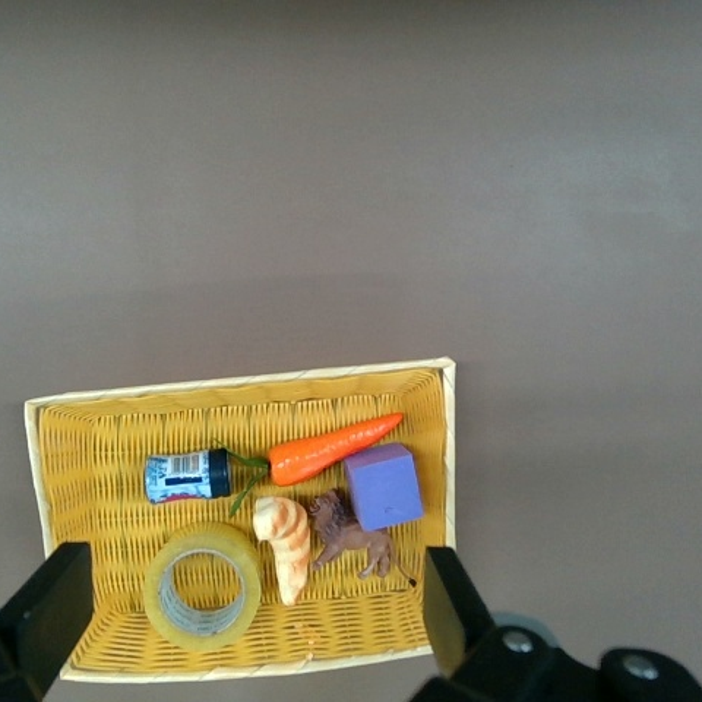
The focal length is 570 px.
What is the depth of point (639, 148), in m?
0.563
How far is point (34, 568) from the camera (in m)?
0.581
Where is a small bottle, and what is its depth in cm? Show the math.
Position in the image: (187, 476)
Edge pixels: (144, 480), (227, 472)
Span in the image = √((227 - 144)² + (480 - 472)²) = 83 px
Actual span ≈ 7.8 cm
Depth = focal length · actual span / span in the image = 570 · 7.8 / 83 = 53.6 cm
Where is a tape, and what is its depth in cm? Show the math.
Position in the image: (195, 629)
Edge pixels: (202, 524), (202, 650)
Span in the image = 650 - 524 = 126 px
Actual span ≈ 11.6 cm
Depth = focal length · actual span / span in the image = 570 · 11.6 / 126 = 52.5 cm
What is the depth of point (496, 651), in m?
0.102
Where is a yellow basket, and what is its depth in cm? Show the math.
Position in the image: (89, 439)
Edge pixels: (45, 546), (454, 507)
Span in the image = √((454 - 45)² + (546 - 507)²) = 411 px
Actual span ≈ 38.3 cm
Depth = focal length · actual span / span in the image = 570 · 38.3 / 411 = 53.1 cm
